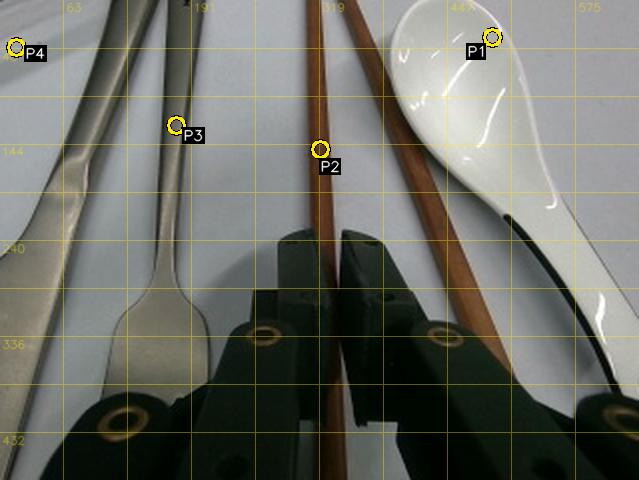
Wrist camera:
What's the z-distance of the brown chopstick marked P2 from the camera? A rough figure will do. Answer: Its depth is about 130 mm.
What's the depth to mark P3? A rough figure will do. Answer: Roughly 126 mm from the viewpoint.
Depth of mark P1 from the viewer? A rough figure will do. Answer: Depth: 136 mm.
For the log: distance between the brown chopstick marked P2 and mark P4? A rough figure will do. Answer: 101 mm
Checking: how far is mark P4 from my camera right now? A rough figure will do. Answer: About 129 mm from the camera.
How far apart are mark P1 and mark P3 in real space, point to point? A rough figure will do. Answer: Best guess: 100 mm.
